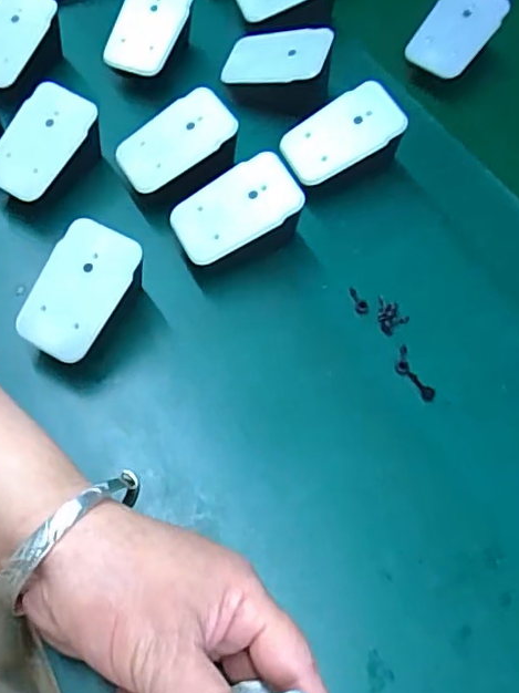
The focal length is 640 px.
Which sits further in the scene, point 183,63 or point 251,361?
point 183,63

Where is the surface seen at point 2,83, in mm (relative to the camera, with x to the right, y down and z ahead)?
(-165, -169, 402)

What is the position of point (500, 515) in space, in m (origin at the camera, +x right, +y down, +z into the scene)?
(0.115, 0.080, 0.308)

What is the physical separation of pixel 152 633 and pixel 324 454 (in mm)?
137

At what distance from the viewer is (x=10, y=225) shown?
375mm

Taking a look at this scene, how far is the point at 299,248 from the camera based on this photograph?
14.68 inches

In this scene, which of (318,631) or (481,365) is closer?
(318,631)

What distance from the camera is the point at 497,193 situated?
1.313 ft

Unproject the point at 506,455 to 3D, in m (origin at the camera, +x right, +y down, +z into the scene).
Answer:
(0.123, 0.055, 0.323)

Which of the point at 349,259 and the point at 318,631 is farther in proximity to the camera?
the point at 349,259

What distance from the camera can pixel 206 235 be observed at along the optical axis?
0.340 m

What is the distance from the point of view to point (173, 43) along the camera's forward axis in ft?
1.383

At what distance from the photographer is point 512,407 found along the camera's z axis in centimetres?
33.4

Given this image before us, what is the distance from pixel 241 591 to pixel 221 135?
24.3 cm

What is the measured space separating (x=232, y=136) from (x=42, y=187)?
113 millimetres

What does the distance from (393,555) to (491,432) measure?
83mm

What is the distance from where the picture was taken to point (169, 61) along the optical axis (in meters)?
0.418

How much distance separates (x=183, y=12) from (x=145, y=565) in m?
0.353

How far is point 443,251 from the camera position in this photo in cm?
37.7

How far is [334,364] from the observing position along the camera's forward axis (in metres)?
0.338

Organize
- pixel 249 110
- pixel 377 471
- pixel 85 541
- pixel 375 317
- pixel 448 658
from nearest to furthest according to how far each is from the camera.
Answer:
pixel 85 541
pixel 448 658
pixel 377 471
pixel 375 317
pixel 249 110

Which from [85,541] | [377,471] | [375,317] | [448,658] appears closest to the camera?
[85,541]

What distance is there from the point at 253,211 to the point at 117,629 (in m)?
0.216
